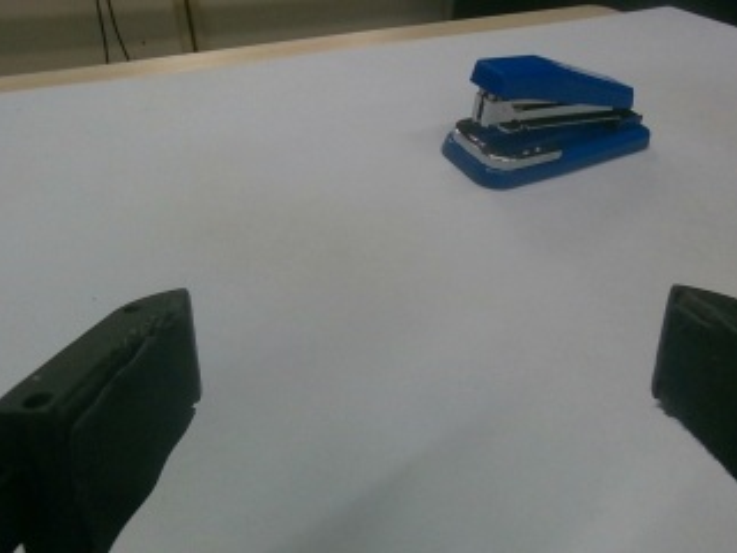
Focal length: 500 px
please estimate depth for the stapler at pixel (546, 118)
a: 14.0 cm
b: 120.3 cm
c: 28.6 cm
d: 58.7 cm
c
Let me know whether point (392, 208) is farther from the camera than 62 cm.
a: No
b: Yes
a
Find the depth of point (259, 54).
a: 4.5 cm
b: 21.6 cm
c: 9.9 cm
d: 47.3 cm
d
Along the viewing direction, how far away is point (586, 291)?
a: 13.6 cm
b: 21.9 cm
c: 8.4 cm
b
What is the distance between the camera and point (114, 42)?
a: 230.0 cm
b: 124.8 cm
b
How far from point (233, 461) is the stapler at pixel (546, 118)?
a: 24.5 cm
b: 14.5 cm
a
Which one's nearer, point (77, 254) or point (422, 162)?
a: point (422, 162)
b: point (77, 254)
b
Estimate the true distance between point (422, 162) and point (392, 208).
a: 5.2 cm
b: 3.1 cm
a
